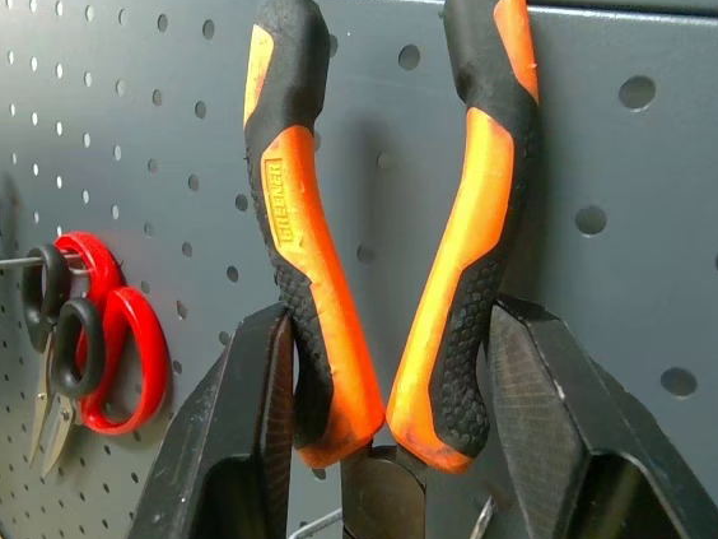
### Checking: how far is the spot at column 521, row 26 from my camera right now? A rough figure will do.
8 cm

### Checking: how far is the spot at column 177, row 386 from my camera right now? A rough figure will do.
19 cm

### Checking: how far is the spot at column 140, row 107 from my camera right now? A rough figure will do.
17 cm

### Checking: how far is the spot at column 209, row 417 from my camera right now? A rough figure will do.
7 cm

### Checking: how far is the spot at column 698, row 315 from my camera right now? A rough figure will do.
9 cm

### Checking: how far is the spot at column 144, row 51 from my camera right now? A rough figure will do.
16 cm

